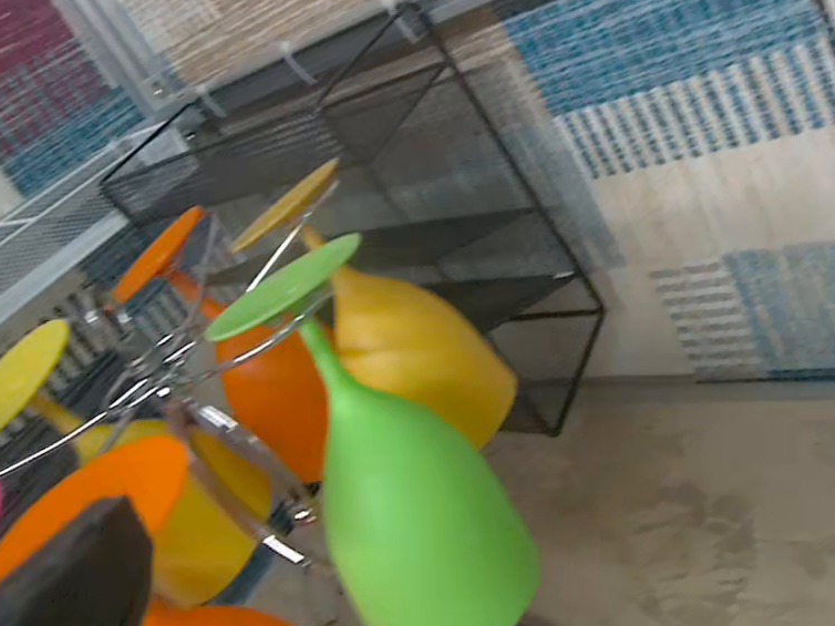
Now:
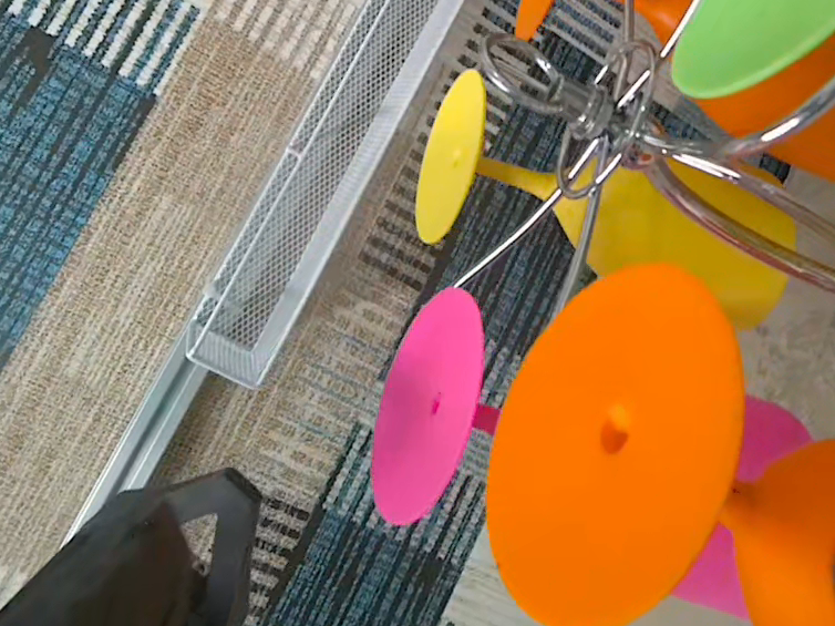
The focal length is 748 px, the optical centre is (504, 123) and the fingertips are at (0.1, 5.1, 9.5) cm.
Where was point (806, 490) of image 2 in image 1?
[201, 616]
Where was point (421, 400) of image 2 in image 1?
out of view
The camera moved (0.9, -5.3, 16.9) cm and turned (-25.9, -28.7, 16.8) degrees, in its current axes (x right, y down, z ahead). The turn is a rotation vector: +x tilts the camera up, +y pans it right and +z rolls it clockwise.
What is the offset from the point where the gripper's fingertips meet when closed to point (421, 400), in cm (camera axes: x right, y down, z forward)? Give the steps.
Match in image 1: out of view, so can't triangulate
Depth ~ 27.0 cm
Right of the camera ~ -3.0 cm
Down from the camera ~ 9.3 cm
From the fingertips = (right, down, depth) - fingertips = (-3.0, 9.3, 27.0) - (0.1, 5.1, 9.5) = (-3.1, 4.2, 17.5) cm
Would the fingertips close on that exact spot? no
